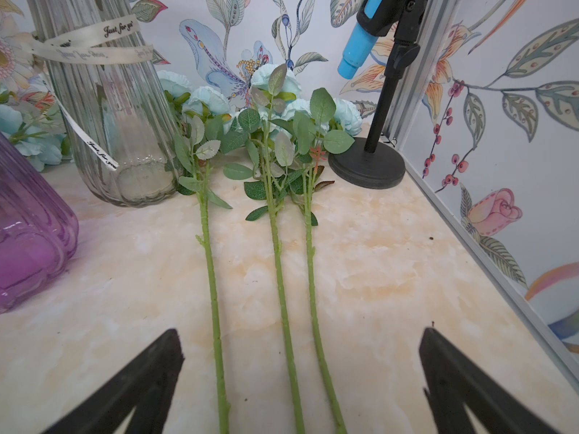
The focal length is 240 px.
Estimate depth: the vase seen at (113, 97). Round it.
Answer:
It's about 8 inches away.
Estimate depth: the green flower stem seen at (224, 405). Round it.
Answer:
It's about 6 inches away.
Shift the hand to face the green flower stem seen at (224, 405): how much over and up or down? Round it.
Answer:
Needs 2 inches left and 3 inches down to point at the green flower stem seen at (224, 405).
Relative to the gripper's current aim, how far over and up or down is the vase seen at (113, 97)? Round it.
Answer:
Just 6 inches left and 3 inches up.
